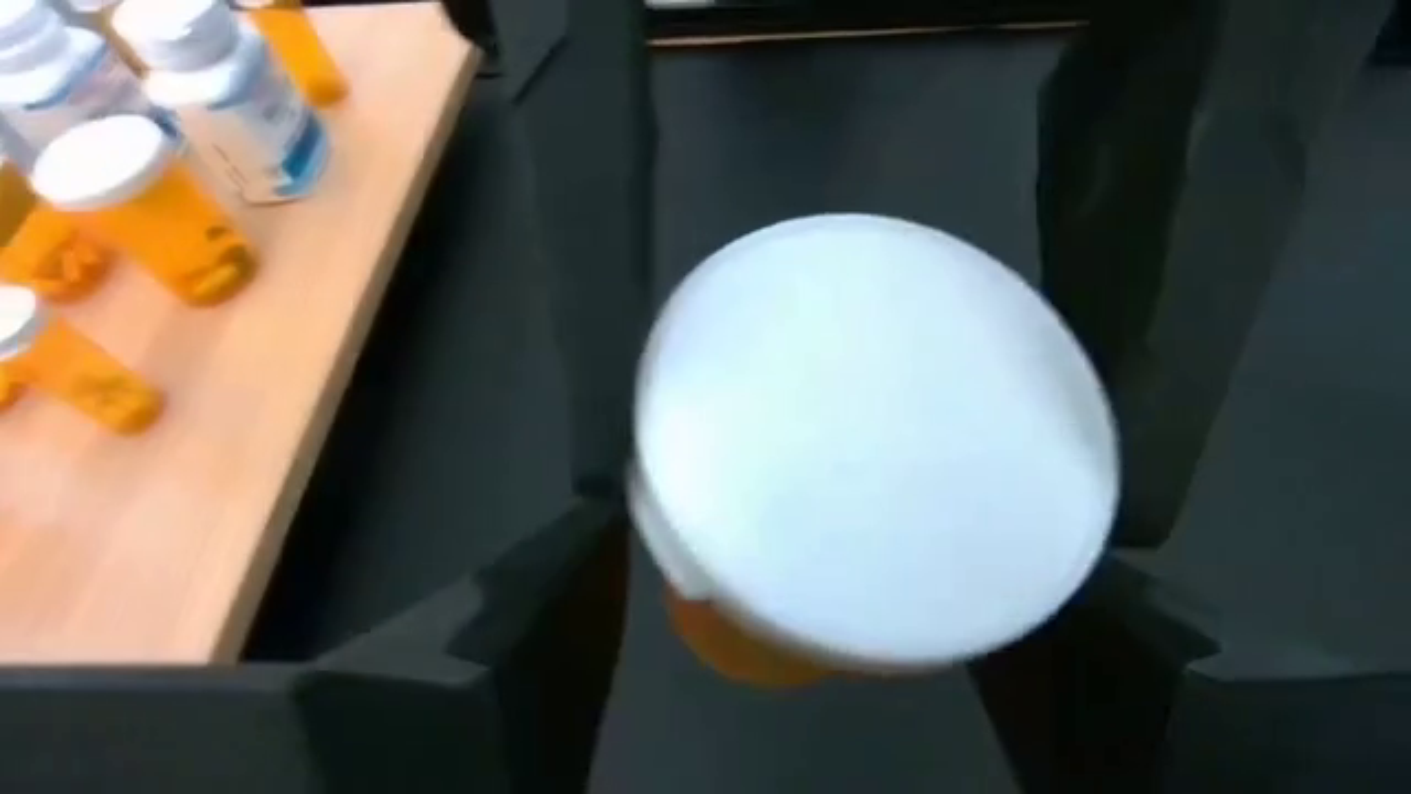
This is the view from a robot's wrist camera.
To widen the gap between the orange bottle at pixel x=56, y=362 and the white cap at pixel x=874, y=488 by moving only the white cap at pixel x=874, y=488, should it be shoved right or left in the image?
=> Right
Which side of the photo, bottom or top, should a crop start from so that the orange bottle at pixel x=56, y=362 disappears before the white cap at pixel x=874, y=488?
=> Top
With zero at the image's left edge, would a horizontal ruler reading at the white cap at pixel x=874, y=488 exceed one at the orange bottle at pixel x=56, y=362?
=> Yes
